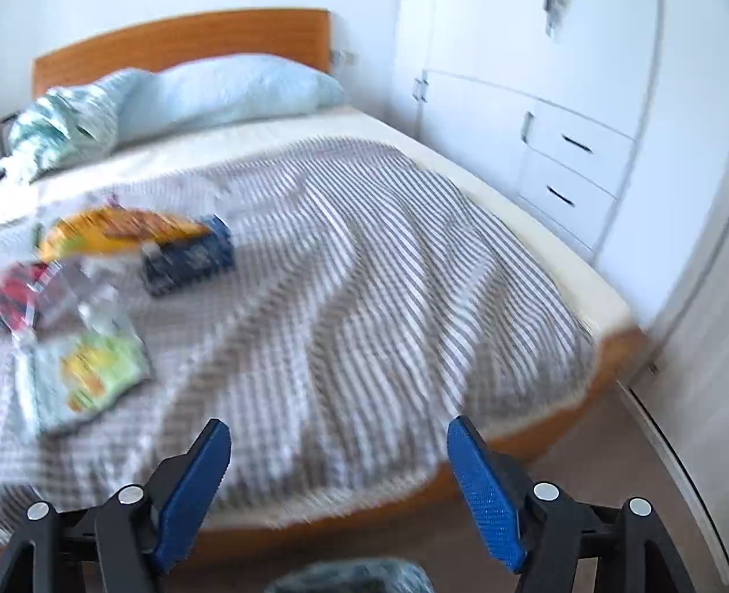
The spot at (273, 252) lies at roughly 50.7 cm from the camera.
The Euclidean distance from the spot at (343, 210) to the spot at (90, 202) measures 61.1 cm.
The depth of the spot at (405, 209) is 65.3 cm.
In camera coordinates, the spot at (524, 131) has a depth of 117.3 cm.
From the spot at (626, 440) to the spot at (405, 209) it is 94.3 cm.
